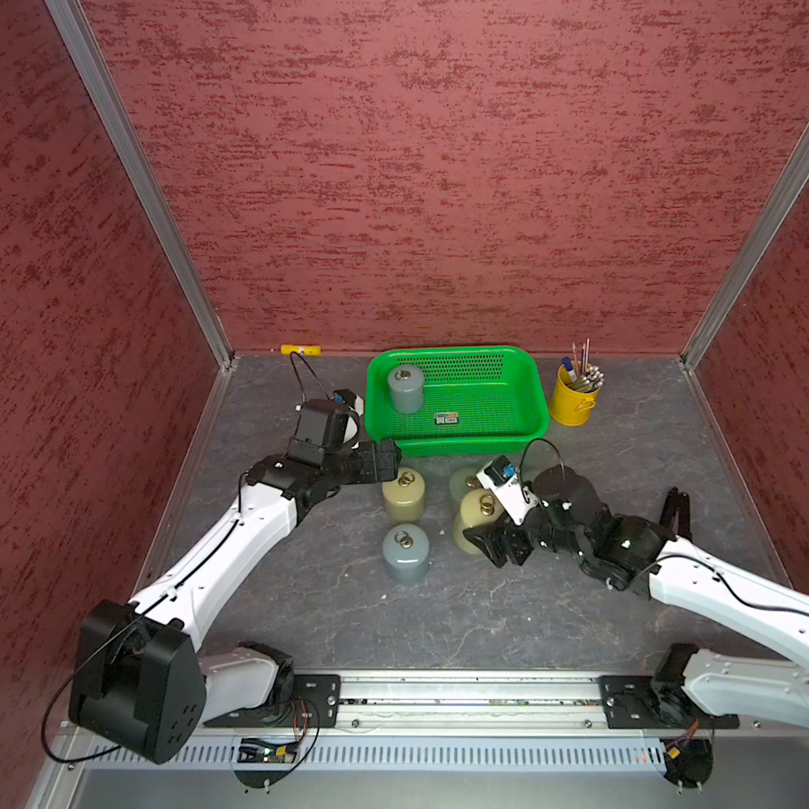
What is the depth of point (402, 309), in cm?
116.7
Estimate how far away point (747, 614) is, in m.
0.472
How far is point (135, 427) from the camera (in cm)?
90.7
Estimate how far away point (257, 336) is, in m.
1.231
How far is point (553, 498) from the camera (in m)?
0.587
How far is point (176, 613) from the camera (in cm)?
42.7
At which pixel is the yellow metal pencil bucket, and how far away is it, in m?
(572, 406), 1.048 m
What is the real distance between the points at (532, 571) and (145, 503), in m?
0.756
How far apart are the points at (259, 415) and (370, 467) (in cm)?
49.0
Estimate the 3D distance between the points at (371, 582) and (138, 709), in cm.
49.5
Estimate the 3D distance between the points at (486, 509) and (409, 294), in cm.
57.6
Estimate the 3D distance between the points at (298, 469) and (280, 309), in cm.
68.2
